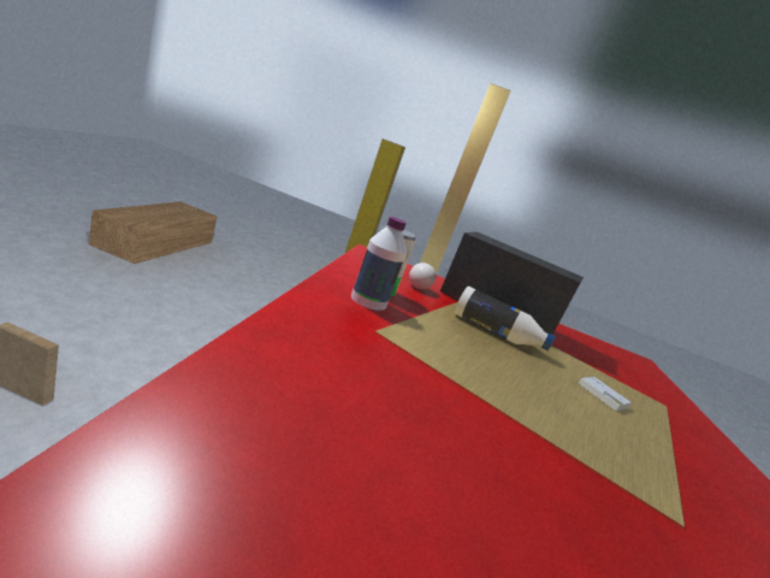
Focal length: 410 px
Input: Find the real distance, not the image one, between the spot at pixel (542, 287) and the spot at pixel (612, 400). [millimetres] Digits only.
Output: 247
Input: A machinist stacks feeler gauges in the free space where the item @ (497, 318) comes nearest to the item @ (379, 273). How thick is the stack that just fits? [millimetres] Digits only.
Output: 138
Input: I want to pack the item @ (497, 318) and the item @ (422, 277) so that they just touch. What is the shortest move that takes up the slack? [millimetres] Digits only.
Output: 79
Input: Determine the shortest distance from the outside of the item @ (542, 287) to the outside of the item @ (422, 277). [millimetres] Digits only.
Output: 28
